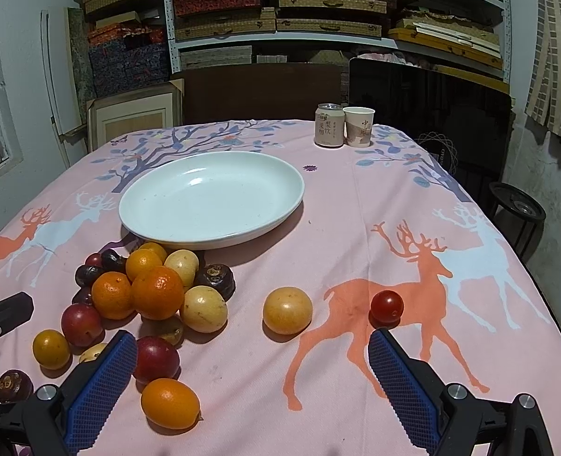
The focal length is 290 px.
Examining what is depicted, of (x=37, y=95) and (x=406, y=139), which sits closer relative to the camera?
(x=406, y=139)

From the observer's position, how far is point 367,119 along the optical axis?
57.7 centimetres

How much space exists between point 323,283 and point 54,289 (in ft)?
1.017

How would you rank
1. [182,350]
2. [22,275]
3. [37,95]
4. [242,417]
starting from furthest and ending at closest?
1. [37,95]
2. [22,275]
3. [182,350]
4. [242,417]

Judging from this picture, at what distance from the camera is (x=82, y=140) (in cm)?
143.8

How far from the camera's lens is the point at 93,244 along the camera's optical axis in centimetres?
33.1

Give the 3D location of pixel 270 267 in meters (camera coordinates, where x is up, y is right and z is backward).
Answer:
(-0.042, -0.011, -0.298)

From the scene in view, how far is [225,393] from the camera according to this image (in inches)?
7.20

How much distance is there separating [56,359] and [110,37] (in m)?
1.882

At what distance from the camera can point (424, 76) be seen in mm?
1166

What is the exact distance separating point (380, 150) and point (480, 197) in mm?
1318

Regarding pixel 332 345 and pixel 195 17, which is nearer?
pixel 332 345

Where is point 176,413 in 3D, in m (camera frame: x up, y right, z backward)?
(-0.118, -0.065, -0.148)

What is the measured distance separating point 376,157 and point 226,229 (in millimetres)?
368

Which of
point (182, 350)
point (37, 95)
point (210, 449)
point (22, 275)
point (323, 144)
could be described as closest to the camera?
point (210, 449)

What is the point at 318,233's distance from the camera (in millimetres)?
346

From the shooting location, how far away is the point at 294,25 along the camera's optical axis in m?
1.184

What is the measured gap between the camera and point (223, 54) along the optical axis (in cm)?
131.6

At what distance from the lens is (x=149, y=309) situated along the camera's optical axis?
196mm

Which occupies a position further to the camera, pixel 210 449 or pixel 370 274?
pixel 370 274

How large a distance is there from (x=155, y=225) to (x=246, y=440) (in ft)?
0.938

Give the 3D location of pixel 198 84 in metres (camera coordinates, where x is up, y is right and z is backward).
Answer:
(0.775, -0.416, -1.356)

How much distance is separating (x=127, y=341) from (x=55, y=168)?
1.721m
